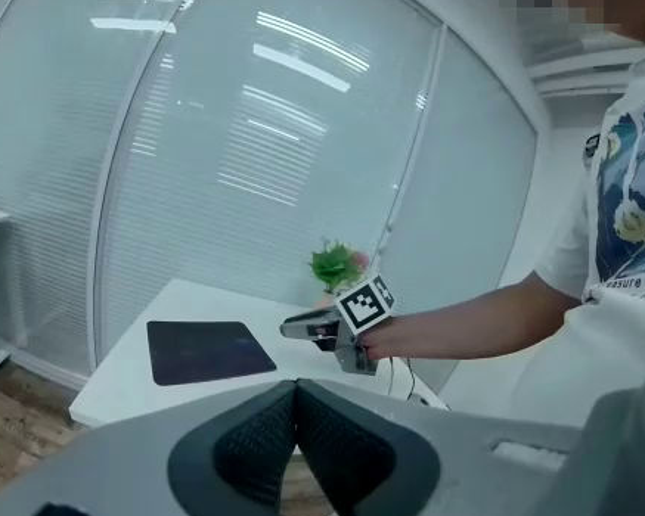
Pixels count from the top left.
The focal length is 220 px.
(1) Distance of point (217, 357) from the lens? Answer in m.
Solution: 0.452 m
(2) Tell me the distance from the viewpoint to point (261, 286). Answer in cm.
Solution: 89.2 cm
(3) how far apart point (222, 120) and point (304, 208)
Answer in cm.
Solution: 46.0 cm
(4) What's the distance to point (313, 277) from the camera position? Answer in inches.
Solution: 38.0 in
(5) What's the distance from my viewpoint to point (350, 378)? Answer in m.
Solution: 0.579 m
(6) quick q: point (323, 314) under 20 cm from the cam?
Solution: no
